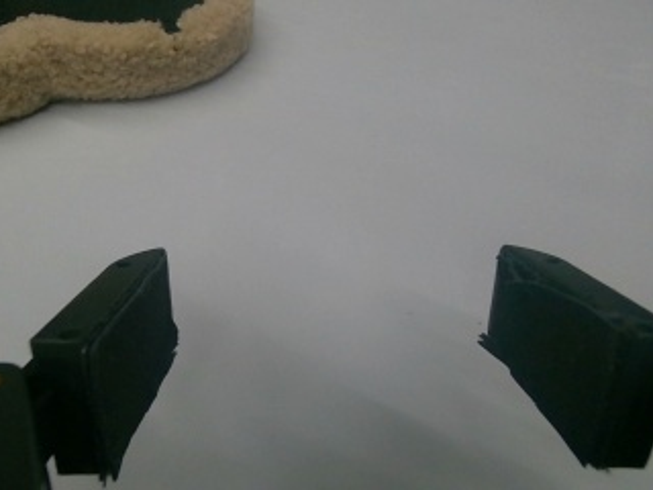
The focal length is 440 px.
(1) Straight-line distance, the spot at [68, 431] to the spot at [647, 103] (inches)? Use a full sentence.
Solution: A string stretched from the spot at [68, 431] to the spot at [647, 103] would measure 12.4 inches.
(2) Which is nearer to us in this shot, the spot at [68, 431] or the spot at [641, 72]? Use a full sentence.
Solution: The spot at [68, 431] and the spot at [641, 72] differ in depth, and the closer of them is the spot at [68, 431].
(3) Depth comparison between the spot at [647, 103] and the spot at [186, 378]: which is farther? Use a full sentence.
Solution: Of the spot at [647, 103] and the spot at [186, 378], the more remote from the camera is the spot at [647, 103].
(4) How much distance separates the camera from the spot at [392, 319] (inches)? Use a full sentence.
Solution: The range from the camera to the spot at [392, 319] is 5.9 inches.
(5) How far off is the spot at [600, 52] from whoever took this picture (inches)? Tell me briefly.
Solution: The scene depth at the spot at [600, 52] is 11.7 inches.
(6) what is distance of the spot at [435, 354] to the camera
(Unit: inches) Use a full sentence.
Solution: In this image, the depth of the spot at [435, 354] is roughly 5.7 inches.
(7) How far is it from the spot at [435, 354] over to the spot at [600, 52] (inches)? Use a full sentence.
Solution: A straight line from the spot at [435, 354] to the spot at [600, 52] would be 10.3 inches long.
